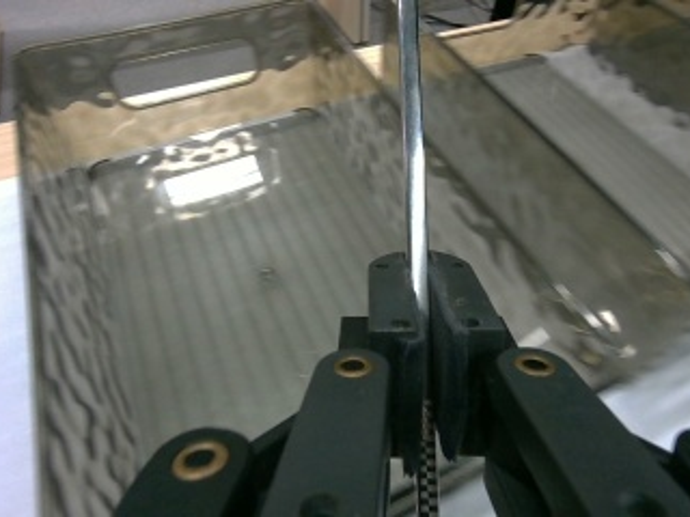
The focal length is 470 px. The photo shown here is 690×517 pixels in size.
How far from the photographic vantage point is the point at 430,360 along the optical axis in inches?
3.52

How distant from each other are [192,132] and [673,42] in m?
0.306

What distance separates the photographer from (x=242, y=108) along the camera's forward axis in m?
0.312

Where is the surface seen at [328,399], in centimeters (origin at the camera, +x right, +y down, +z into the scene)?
(-0.2, 1.9, 6.5)

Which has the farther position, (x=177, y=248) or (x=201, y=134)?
(x=201, y=134)

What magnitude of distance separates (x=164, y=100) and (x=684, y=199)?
324 millimetres

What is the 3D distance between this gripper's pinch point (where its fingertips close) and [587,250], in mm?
115

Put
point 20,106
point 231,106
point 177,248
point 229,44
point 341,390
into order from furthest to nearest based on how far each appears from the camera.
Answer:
point 231,106 > point 229,44 > point 177,248 > point 20,106 > point 341,390

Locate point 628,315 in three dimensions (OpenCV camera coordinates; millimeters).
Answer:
(113, 23, 178)

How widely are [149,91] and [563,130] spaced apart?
26.9 centimetres

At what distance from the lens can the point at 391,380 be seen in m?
0.074

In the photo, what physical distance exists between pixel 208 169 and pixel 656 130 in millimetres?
294

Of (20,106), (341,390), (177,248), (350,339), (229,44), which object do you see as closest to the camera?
(341,390)

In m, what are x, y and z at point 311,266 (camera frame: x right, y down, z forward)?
(-0.017, 0.004, 0.246)

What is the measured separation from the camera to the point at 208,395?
0.671 ft

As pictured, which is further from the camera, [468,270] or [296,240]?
[296,240]

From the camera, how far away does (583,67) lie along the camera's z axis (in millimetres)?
341

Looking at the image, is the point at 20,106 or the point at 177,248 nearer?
the point at 20,106

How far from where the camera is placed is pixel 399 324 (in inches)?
3.23

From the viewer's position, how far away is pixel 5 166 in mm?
317

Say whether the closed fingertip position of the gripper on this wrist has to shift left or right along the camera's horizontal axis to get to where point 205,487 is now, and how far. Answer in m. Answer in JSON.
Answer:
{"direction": "left", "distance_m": 0.033}

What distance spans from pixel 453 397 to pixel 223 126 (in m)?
0.279

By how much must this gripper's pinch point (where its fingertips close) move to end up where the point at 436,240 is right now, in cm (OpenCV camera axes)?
(2.5, -1.6, 10.2)

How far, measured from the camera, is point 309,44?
0.954 ft

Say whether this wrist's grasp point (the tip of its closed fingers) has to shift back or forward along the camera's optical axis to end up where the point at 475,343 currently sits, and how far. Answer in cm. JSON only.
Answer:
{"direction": "back", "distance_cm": 3.6}

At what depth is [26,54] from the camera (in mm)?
243

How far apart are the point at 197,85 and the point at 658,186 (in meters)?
0.294
